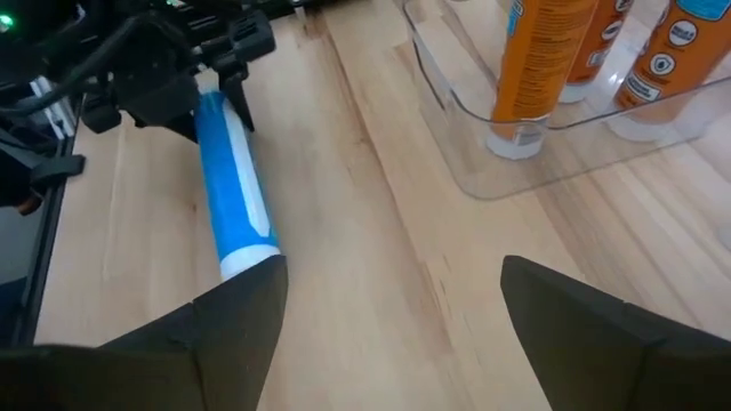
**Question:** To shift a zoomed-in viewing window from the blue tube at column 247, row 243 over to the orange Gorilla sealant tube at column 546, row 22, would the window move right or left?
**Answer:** Right

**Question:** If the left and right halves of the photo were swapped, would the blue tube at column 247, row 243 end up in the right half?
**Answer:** Yes

